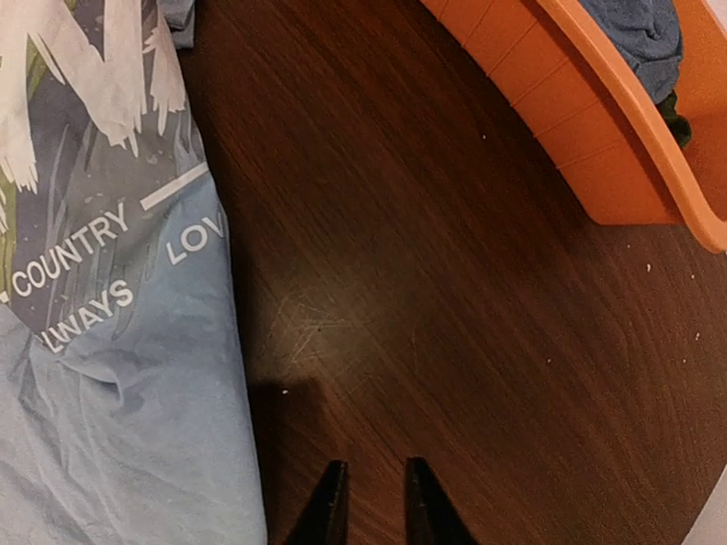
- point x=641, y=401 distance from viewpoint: 0.247 m
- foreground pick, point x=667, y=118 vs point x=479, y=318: point x=479, y=318
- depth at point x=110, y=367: 0.131 m
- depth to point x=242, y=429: 0.142 m
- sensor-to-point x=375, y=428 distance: 0.191 m
